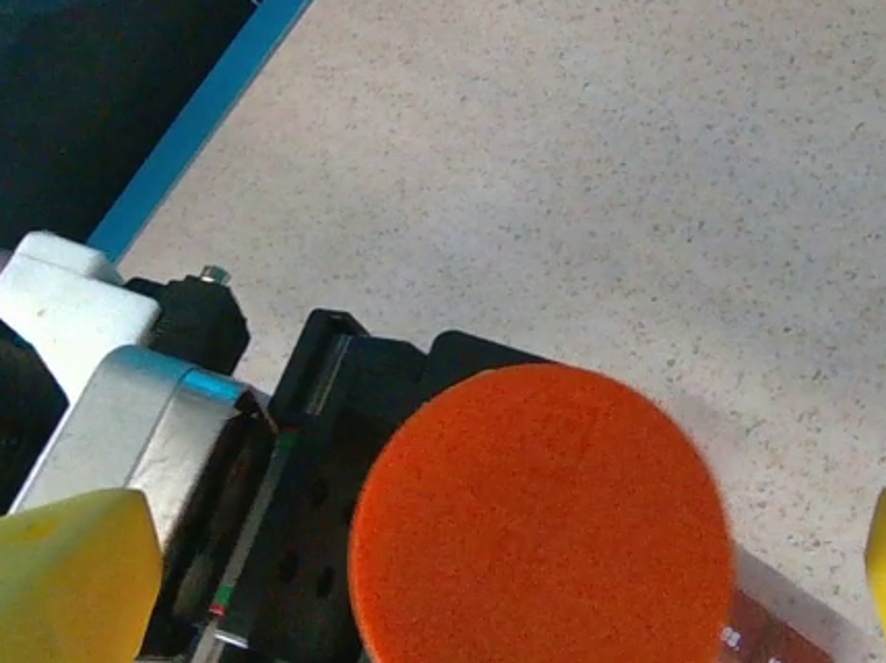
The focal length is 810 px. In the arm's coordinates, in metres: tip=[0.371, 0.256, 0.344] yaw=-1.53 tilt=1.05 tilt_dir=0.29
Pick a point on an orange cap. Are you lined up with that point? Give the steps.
Orange cap: pixel (540, 542)
Going straight down, the gripper lands at: (530, 538)
Error right in the image ≈ 0.001 m
Error up in the image ≈ 0.000 m
Image right, in the arm's axes = (cos(yaw), sin(yaw)) = (cos(-1.53), sin(-1.53)) = (0.041, -0.999)
Image up, in the arm's axes = (-sin(yaw), cos(yaw)) = (0.999, 0.041)
Move = error right * image right + error up * image up = 0.001 * (0.041, -0.999) + 0.000 * (0.999, 0.041) = (0.000, -0.001) m
New position = tip + move = (0.371, 0.256) + (0.000, -0.001) = (0.371, 0.255) m
Distance to move = sqrt(0.000^2 + (-0.001)^2) = 0.001 m
Lined up (within 0.02 m)? 0.001 < 0.02, so yes
